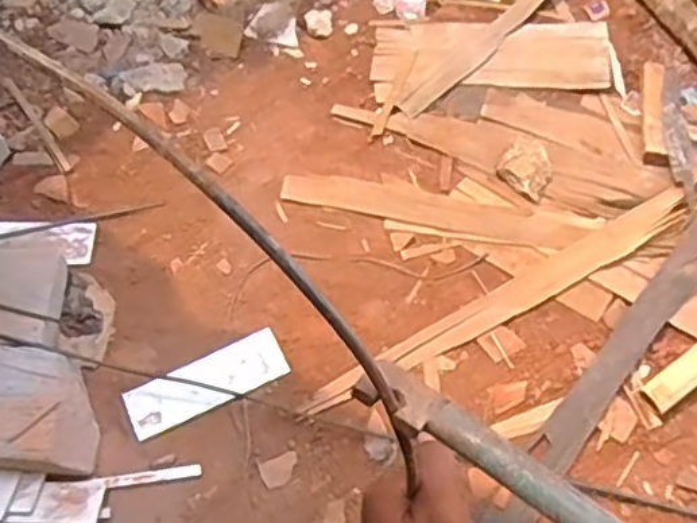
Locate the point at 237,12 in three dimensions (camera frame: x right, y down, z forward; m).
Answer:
(-0.265, -0.596, 1.896)

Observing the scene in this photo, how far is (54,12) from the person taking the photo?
1905mm

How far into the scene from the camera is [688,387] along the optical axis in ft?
4.482

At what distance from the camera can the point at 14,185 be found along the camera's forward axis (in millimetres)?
1620

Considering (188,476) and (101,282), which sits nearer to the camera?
(188,476)

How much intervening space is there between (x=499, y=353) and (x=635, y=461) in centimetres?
28.4

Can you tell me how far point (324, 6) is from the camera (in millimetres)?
1928

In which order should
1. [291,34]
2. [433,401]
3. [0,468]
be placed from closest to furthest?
[433,401], [0,468], [291,34]

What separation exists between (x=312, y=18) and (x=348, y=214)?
58.5 cm

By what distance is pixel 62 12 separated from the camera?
1902 millimetres

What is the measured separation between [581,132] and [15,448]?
1.234 m

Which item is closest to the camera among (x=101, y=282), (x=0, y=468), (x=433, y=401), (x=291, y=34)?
(x=433, y=401)

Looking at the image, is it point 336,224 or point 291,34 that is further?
point 291,34

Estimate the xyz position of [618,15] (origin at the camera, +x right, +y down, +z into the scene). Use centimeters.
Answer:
(61.7, -56.4, 185.2)

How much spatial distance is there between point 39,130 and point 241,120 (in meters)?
0.441

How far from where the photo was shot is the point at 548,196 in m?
1.603

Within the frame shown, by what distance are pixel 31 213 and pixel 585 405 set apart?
113.7cm

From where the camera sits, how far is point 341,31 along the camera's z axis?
73.97 inches

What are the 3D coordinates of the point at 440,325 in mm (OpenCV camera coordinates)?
(169, 118, 1478)

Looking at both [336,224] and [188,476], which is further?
[336,224]

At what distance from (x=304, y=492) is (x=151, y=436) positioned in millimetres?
283

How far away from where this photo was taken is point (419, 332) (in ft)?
4.840

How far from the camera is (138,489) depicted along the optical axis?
1.313 meters
